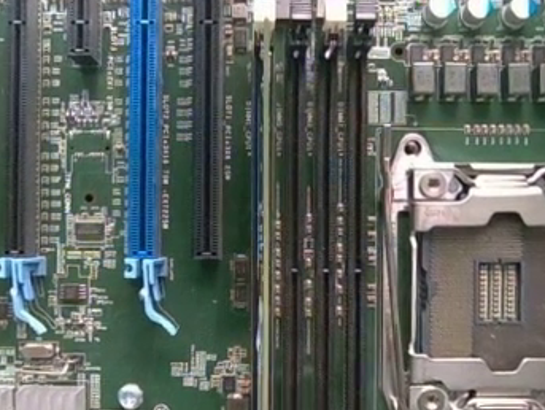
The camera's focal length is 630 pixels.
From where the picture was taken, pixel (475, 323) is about 20.8 cm away.
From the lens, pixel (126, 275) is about 19.5 cm away.
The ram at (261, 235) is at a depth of 20.9 cm.
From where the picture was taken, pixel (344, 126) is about 21.3 cm away.
